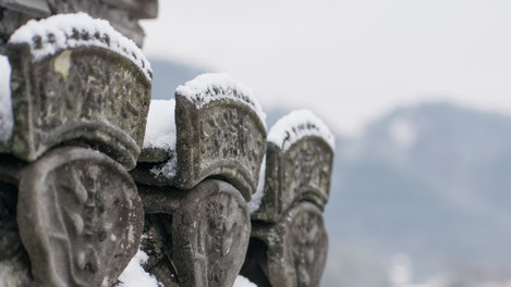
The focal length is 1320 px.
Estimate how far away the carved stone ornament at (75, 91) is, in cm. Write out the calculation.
Endpoints: (33, 20), (33, 161)
True size ≈ 9.2 cm
Size in the image = 161 − 20 = 141 px
Distance = focal length × true size ÷ size in the image = 1320 × 9.2 ÷ 141 = 86.1 cm
